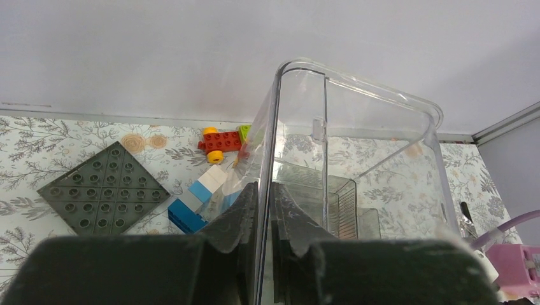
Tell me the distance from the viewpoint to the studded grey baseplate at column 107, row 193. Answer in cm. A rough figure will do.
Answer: Around 41 centimetres
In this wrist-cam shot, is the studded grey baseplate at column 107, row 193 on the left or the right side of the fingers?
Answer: Left
